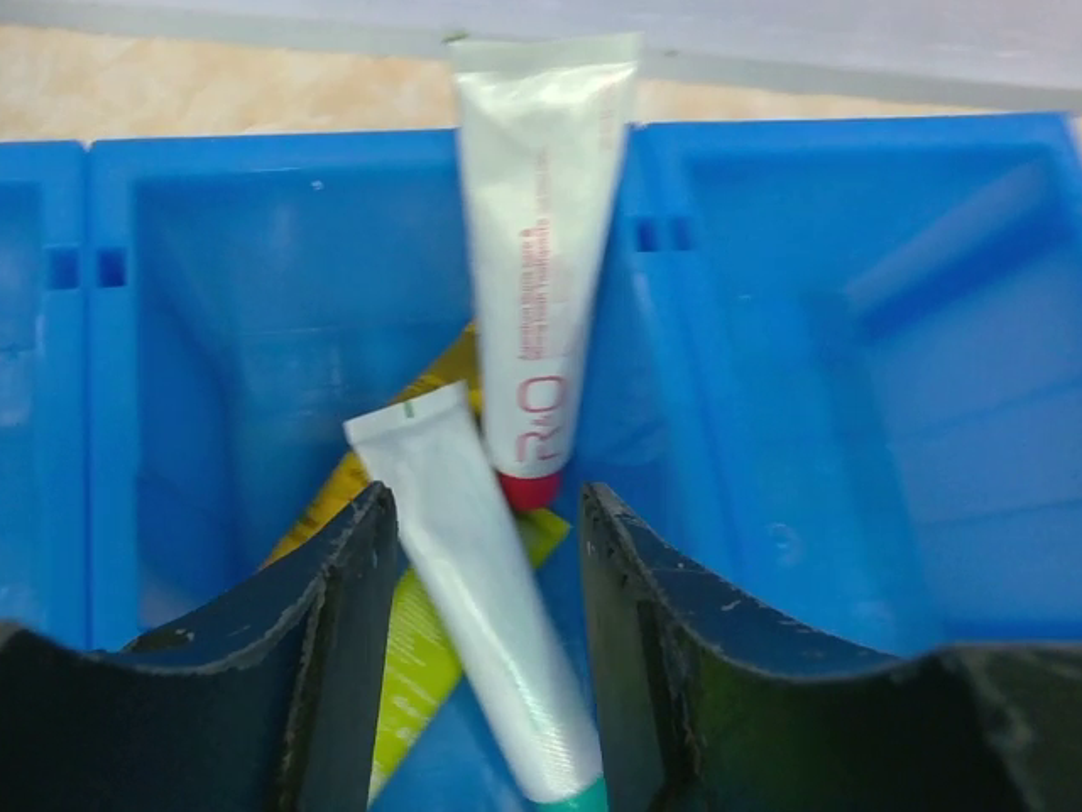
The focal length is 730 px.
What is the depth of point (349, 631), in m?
0.09
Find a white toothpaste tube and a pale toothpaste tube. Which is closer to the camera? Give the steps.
White toothpaste tube: at (418, 438), depth ≈ 24.5 cm
Pale toothpaste tube: at (546, 92), depth ≈ 18.3 cm
Depths: 18.3 < 24.5
Answer: pale toothpaste tube
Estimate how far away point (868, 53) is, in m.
0.40
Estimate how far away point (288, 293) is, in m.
0.25
